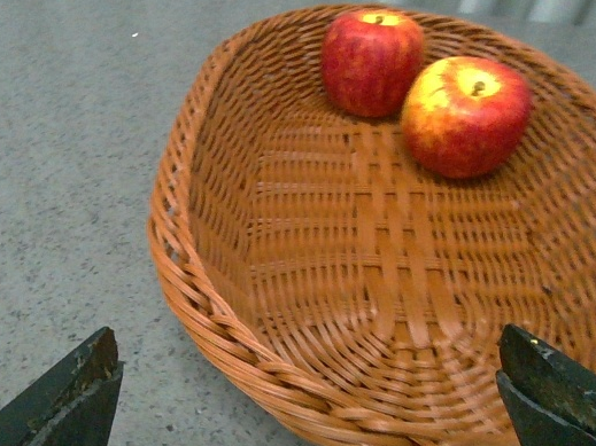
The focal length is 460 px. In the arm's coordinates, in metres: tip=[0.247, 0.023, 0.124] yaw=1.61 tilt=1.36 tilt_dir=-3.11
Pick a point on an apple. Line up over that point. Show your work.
Apple: at (371, 57)
Going straight down, the gripper lands at: (281, 430)
Error right in the image ≈ 0.064 m
Error up in the image ≈ 0.231 m
Image right, in the arm's axes = (cos(yaw), sin(yaw)) = (cos(1.61), sin(1.61)) = (-0.039, 0.999)
Image up, in the arm's axes = (-sin(yaw), cos(yaw)) = (-0.999, -0.039)
Move = error right × image right + error up × image up = 0.064 × (-0.039, 0.999) + 0.231 × (-0.999, -0.039) = (-0.233, 0.055) m
Goal = tip + move = (0.247, 0.023) + (-0.233, 0.055) = (0.014, 0.078) m
Length of the move = √((-0.233)² + 0.055²) = 0.239 m
Lined up before moving (within 0.02 m)? 0.239 ≥ 0.02, so no
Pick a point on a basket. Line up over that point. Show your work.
Basket: at (348, 281)
Going straight down, the gripper lands at: (281, 430)
Error right in the image ≈ 0.041 m
Error up in the image ≈ 0.095 m
Image right, in the arm's axes = (cos(yaw), sin(yaw)) = (cos(1.61), sin(1.61)) = (-0.039, 0.999)
Image up, in the arm's axes = (-sin(yaw), cos(yaw)) = (-0.999, -0.039)
Move = error right × image right + error up × image up = 0.041 × (-0.039, 0.999) + 0.095 × (-0.999, -0.039) = (-0.097, 0.037) m
Goal = tip + move = (0.247, 0.023) + (-0.097, 0.037) = (0.150, 0.060) m
Length of the move = √((-0.097)² + 0.037²) = 0.104 m
Lined up before moving (within 0.02 m)? 0.104 ≥ 0.02, so no
